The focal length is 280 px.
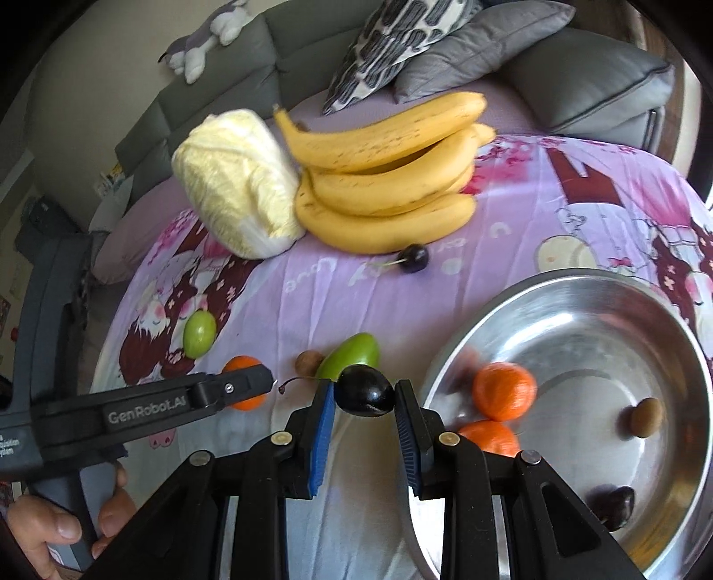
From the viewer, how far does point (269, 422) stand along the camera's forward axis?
200 mm

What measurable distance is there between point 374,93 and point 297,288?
0.467m

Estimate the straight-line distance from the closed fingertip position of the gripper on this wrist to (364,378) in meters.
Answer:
0.016

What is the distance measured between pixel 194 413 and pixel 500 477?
10.8 centimetres

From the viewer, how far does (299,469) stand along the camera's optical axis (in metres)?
0.070

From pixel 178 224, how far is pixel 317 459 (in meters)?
0.626

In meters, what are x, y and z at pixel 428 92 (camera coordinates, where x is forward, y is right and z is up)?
(0.359, 0.118, 0.395)

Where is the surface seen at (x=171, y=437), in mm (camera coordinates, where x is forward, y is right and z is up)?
(227, -211, -136)

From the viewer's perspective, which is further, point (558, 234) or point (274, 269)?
point (274, 269)

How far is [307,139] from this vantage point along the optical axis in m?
0.192

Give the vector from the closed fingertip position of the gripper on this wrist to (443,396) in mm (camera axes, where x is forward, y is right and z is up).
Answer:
(18, 46, -10)

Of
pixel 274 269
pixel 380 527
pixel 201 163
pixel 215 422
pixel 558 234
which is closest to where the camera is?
pixel 380 527

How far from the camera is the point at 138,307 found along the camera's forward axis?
1.211 feet

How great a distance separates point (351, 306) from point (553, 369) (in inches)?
6.37

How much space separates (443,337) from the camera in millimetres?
183

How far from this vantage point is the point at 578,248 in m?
0.170

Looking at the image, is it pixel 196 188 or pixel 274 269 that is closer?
pixel 196 188

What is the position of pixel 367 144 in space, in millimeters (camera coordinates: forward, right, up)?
(185, 5, 134)

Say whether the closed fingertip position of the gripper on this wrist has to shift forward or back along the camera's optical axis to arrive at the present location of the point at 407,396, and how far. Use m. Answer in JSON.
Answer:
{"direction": "back", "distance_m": 0.025}

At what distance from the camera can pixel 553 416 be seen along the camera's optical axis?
0.440 feet

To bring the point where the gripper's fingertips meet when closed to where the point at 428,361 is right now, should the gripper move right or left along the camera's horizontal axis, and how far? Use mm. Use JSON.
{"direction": "right", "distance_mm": 44}

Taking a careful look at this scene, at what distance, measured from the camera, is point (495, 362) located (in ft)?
0.477

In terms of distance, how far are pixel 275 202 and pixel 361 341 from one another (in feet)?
0.409

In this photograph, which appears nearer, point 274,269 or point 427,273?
point 427,273

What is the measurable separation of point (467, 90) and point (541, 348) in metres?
0.471

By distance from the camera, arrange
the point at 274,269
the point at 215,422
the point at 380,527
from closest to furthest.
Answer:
the point at 380,527 < the point at 215,422 < the point at 274,269

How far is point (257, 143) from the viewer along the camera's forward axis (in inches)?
7.08
